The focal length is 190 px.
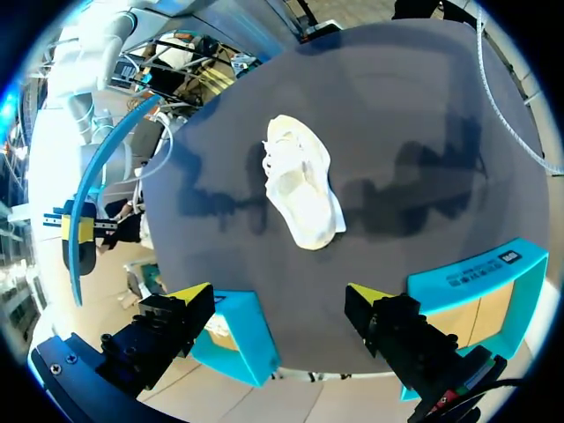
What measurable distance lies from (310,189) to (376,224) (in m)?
0.166

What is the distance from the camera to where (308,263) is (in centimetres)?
42.5

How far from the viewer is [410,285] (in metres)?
0.290

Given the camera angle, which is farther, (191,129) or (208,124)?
(191,129)

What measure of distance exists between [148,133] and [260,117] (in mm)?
1326

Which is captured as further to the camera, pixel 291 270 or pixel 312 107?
pixel 291 270

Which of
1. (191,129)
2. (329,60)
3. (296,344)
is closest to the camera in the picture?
(329,60)

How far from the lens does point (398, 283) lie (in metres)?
0.327

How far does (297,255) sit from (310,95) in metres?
0.384

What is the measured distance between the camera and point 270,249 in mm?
471

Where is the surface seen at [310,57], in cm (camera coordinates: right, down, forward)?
(7.9, -41.1, 34.9)

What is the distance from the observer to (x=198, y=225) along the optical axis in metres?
0.600

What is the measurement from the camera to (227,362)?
531 mm

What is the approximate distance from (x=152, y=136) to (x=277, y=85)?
1353 millimetres

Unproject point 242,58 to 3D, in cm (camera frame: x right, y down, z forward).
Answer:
(-24.2, -102.4, 87.2)

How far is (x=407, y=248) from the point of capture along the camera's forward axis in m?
0.315

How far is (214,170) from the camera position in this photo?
1.758 ft
